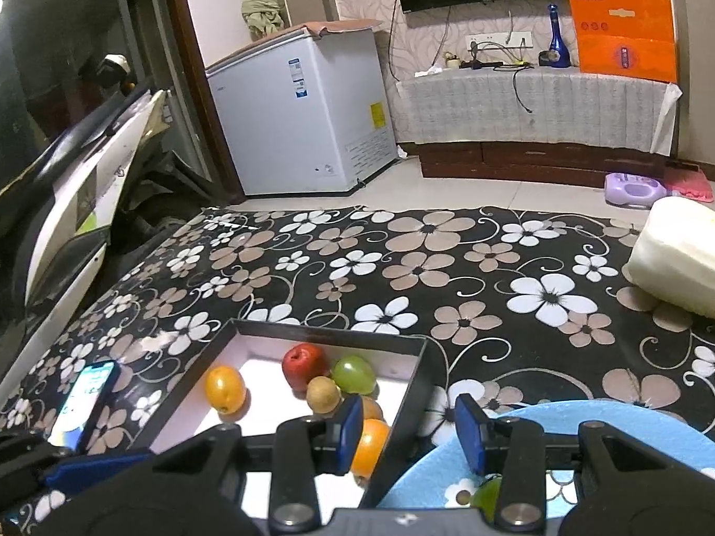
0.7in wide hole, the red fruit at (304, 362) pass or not no
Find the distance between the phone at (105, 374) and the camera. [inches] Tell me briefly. Maybe 12.9in.
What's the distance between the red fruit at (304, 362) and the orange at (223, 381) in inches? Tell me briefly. I get 2.7in.
